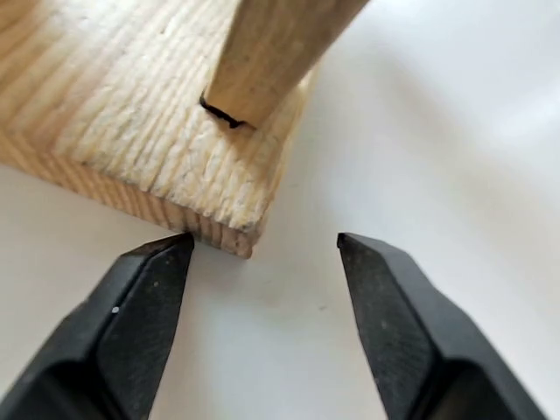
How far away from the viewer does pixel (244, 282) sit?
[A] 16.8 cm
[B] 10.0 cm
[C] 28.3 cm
B
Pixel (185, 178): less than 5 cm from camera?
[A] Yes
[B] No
B
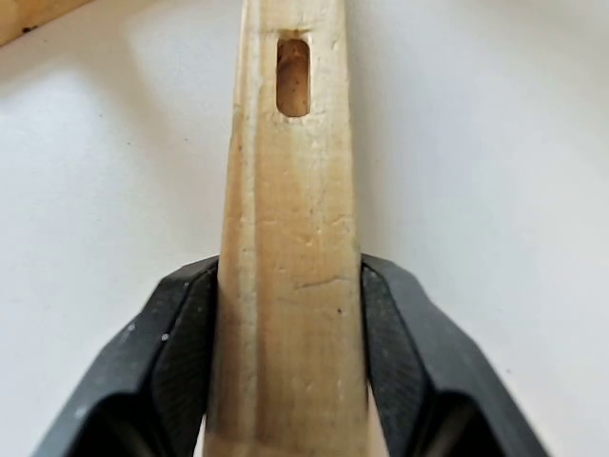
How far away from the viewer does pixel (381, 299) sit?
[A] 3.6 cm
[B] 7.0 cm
B
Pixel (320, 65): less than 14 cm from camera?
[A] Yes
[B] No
A
